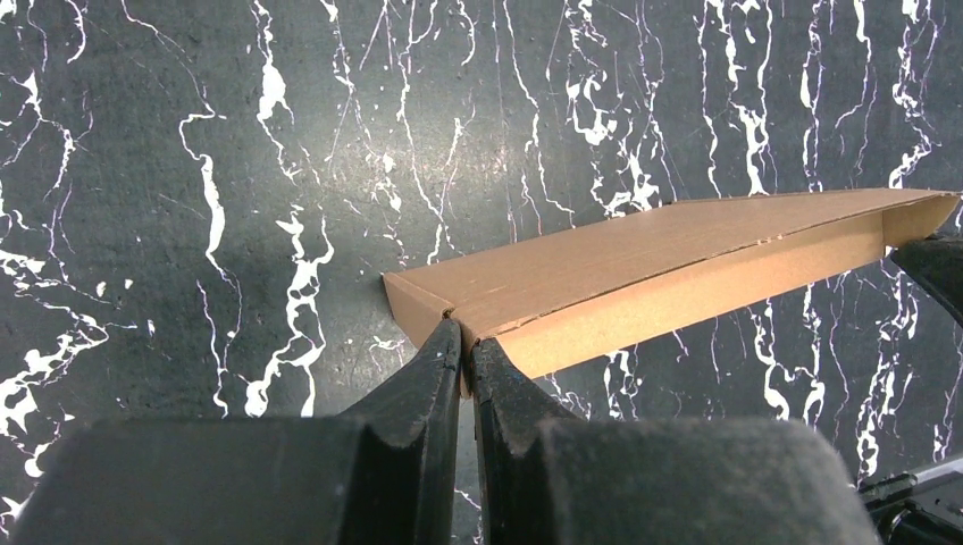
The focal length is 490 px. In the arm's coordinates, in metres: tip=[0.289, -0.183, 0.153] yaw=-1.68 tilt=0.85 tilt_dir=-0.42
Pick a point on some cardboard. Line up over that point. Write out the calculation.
Cardboard: at (576, 292)
Going straight down, the gripper lands at: (398, 296)
Offset right in the image ≈ 0.041 m
Offset up in the image ≈ 0.012 m
Image right, in the arm's axes = (cos(yaw), sin(yaw)) = (cos(-1.68), sin(-1.68)) = (-0.109, -0.994)
Image up, in the arm's axes = (-sin(yaw), cos(yaw)) = (0.994, -0.109)
Move = offset right × image right + offset up × image up = 0.041 × (-0.109, -0.994) + 0.012 × (0.994, -0.109) = (0.007, -0.042) m
Target = tip + move = (0.289, -0.183) + (0.007, -0.042) = (0.296, -0.225) m
Distance to move = √(0.007² + (-0.042)²) = 0.043 m
Lined up before moving (within 0.02 m)? 0.043 ≥ 0.02, so no
